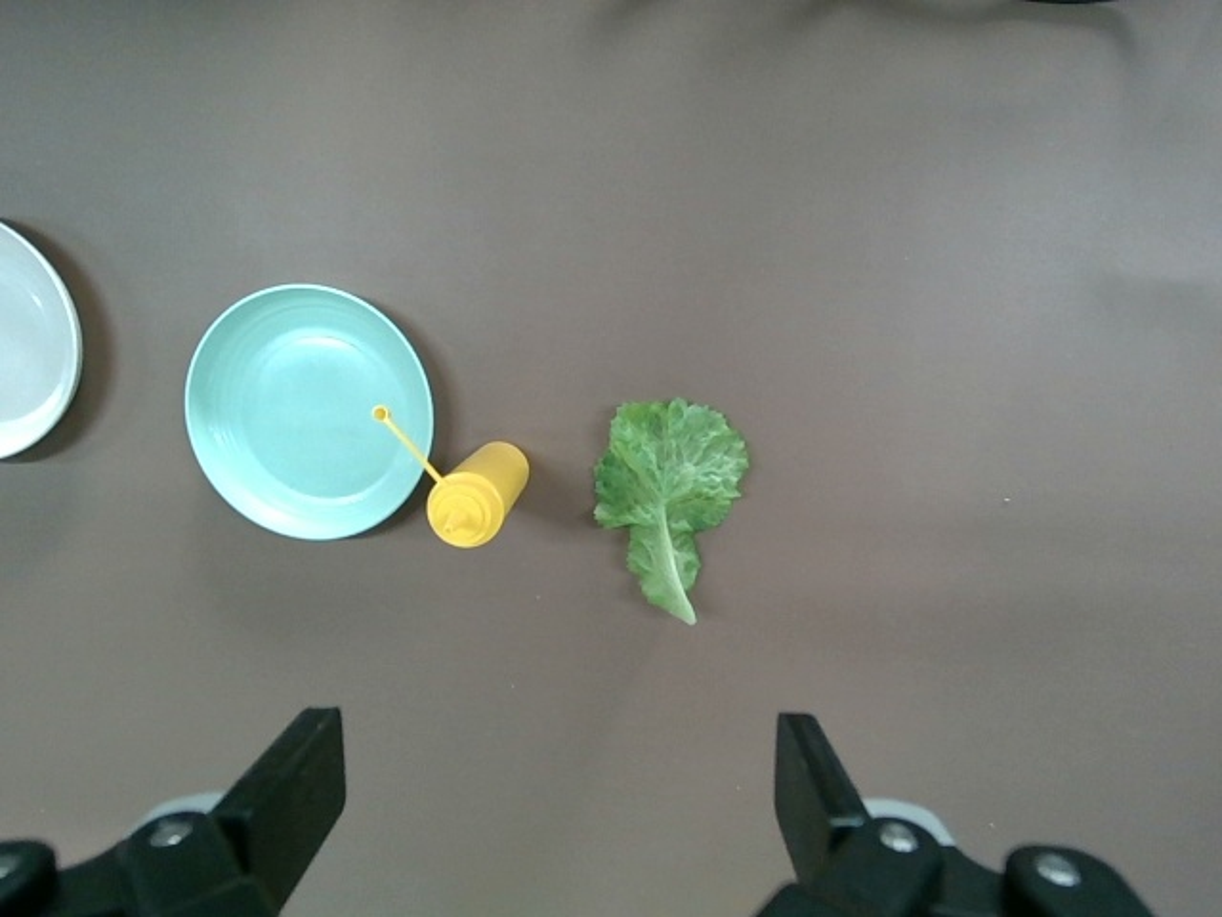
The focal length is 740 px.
| camera-to-mint green plate distance | 58.3 centimeters |
| the green lettuce leaf observed depth | 56.8 centimeters |
| the mint green plate breadth | 19.6 centimeters |
